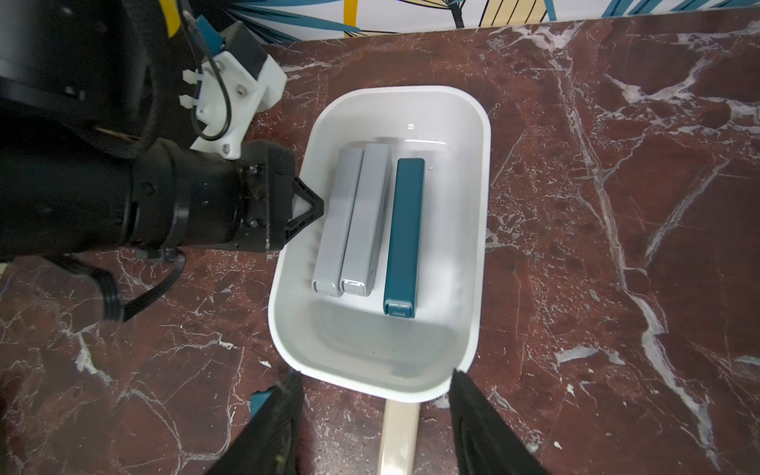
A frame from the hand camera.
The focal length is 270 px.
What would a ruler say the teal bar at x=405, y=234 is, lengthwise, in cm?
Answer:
I'd guess 14.2 cm.
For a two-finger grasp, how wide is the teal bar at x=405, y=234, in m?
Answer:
I'd put it at 0.027 m.
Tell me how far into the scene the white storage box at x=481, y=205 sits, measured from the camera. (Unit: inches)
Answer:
About 8.1 in.
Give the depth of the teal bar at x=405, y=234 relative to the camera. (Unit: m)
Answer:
That's 0.244 m.
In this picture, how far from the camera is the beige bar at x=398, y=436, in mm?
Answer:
Estimated at 204 mm.
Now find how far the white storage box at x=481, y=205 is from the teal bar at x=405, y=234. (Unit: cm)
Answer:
~6.9 cm
